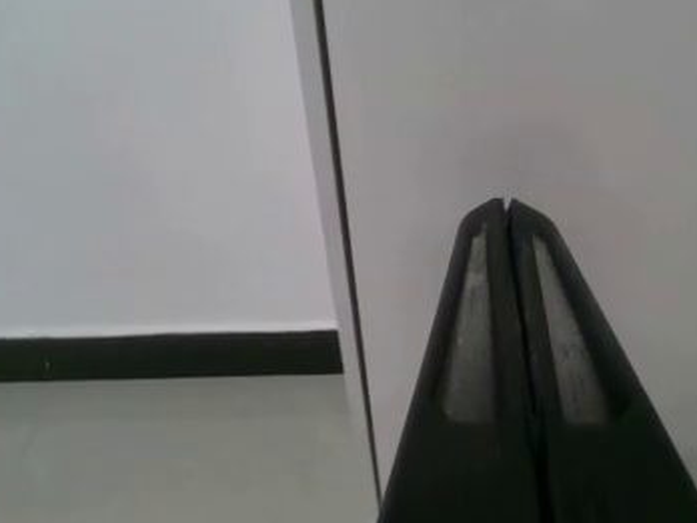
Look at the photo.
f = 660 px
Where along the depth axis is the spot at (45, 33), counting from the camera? 498mm.
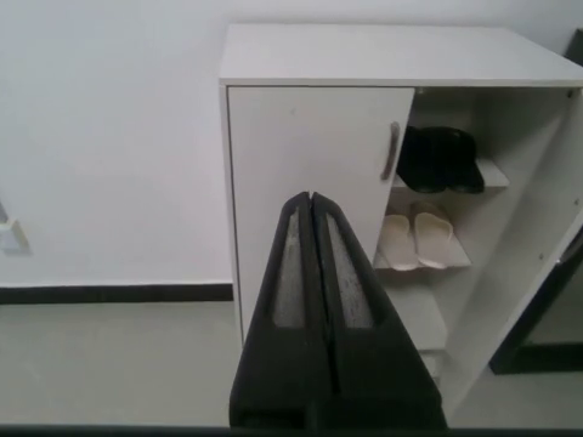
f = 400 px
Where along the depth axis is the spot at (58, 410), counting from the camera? 807mm.
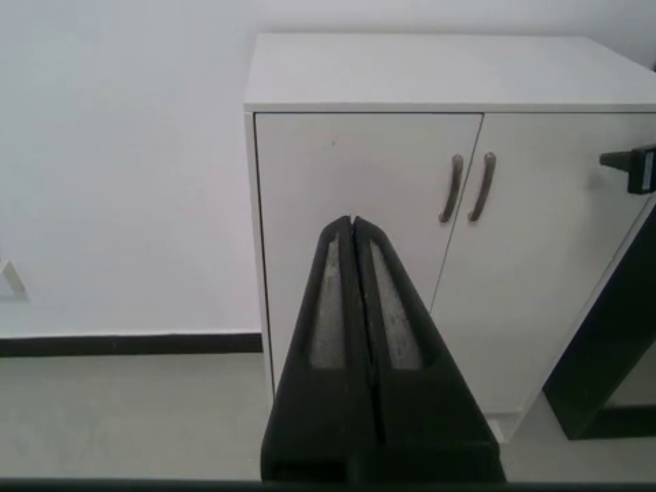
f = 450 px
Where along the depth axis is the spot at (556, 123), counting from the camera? 433mm.
